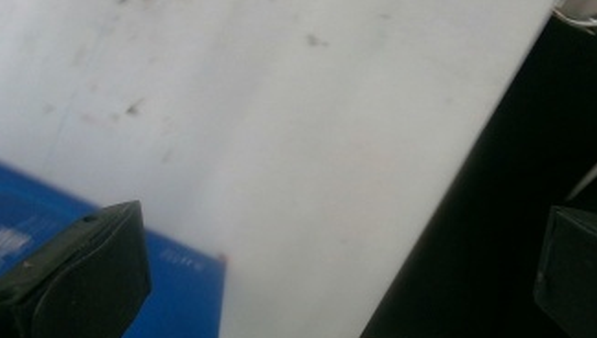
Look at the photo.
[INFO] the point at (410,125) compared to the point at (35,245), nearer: The point at (35,245).
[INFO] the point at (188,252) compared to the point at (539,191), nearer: The point at (188,252).
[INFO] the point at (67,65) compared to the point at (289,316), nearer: The point at (67,65).
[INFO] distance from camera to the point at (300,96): 12.4in.
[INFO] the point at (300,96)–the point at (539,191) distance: 10.7in.
